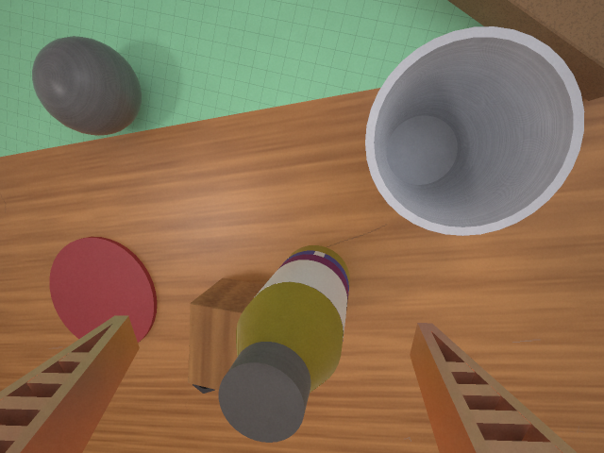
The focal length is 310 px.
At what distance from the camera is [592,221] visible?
184 millimetres

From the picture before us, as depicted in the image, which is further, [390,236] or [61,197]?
[61,197]

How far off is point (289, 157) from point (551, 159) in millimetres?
142

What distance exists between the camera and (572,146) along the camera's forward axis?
10.0 centimetres

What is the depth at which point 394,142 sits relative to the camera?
193mm

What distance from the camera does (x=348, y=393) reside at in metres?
0.234

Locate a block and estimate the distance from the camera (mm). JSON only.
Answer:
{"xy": [216, 330], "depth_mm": 192}

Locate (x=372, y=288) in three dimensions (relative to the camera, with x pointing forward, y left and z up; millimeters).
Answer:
(216, -48, -43)

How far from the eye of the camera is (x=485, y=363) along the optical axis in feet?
0.691

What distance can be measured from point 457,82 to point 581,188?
4.45 inches

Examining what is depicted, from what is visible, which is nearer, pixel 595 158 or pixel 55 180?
pixel 595 158

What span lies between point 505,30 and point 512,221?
60mm

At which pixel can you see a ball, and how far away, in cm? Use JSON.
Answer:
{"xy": [87, 85], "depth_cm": 17.5}

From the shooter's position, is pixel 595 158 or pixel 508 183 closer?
pixel 508 183

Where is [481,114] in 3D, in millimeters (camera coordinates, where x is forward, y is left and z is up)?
(148, -85, 53)

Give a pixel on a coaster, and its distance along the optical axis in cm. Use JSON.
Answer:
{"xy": [101, 286], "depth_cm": 25.5}

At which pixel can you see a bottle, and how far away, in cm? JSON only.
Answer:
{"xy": [287, 344], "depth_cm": 11.6}

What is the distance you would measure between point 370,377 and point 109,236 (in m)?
0.228

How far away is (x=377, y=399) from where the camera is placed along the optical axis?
0.757 feet

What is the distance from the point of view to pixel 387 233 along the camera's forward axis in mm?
208

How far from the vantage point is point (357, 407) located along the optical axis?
0.235 metres

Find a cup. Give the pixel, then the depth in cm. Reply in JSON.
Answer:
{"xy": [475, 130], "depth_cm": 16.1}
